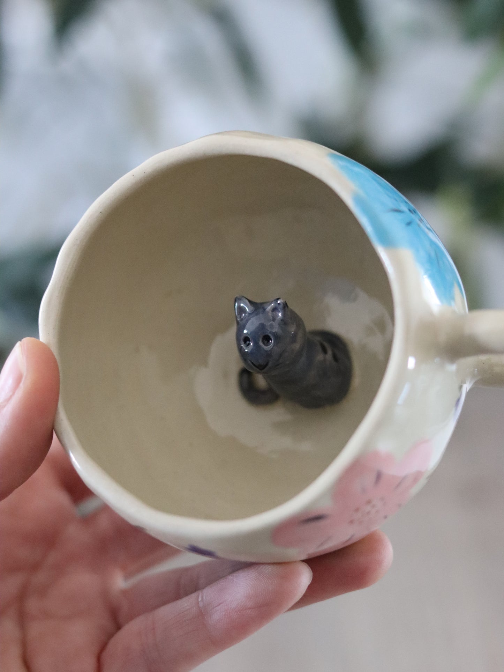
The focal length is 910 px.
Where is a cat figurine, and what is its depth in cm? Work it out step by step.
Location: (289, 357)
Opposite edges: (234, 311), (344, 396)
Size in the image = √((344 − 234)² + (396 − 311)²) = 139 px
Actual size ≈ 3.3 cm
Distance = focal length × actual size ÷ size in the image = 910 × 3.3 ÷ 139 = 21.6 cm
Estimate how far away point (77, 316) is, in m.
0.208
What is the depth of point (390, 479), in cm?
17.4
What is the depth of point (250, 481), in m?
0.226
